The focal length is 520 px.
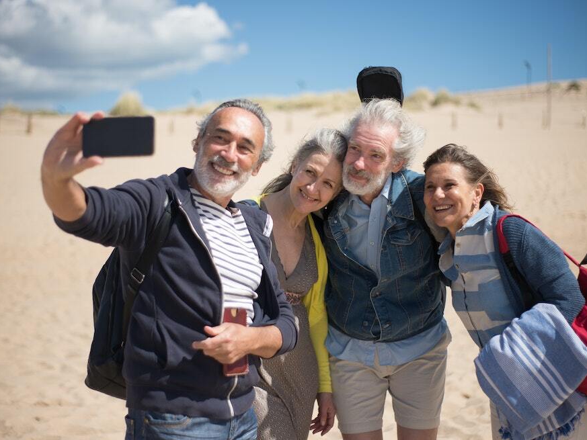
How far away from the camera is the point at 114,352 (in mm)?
2195

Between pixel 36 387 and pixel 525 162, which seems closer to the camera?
pixel 36 387

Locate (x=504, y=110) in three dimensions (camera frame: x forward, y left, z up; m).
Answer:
(40.92, -16.64, 8.64)

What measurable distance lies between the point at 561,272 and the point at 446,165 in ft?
2.67

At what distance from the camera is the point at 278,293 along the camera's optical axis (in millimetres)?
2428

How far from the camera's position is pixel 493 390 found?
2510mm

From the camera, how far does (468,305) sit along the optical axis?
110 inches

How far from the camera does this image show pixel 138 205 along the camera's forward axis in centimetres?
199

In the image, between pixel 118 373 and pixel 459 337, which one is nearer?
pixel 118 373

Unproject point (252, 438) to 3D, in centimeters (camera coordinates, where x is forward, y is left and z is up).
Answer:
(234, 18, -98)

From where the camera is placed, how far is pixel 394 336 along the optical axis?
125 inches

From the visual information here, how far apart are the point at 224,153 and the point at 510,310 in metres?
1.62

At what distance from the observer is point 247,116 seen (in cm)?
243

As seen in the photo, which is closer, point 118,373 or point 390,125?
point 118,373

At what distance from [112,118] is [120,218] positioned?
366 mm

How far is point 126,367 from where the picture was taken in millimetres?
2070

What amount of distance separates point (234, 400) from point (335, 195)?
155cm

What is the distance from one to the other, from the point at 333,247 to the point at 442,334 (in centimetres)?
91

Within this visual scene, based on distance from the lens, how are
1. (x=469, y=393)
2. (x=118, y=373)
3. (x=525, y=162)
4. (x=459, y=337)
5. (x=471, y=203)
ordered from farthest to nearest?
(x=525, y=162), (x=459, y=337), (x=469, y=393), (x=471, y=203), (x=118, y=373)

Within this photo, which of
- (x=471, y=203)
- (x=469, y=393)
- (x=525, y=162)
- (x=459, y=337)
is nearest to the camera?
(x=471, y=203)

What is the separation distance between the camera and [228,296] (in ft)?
7.13

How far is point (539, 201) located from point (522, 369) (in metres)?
16.3

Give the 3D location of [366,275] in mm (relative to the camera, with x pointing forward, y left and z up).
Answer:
(3188, -444, -336)
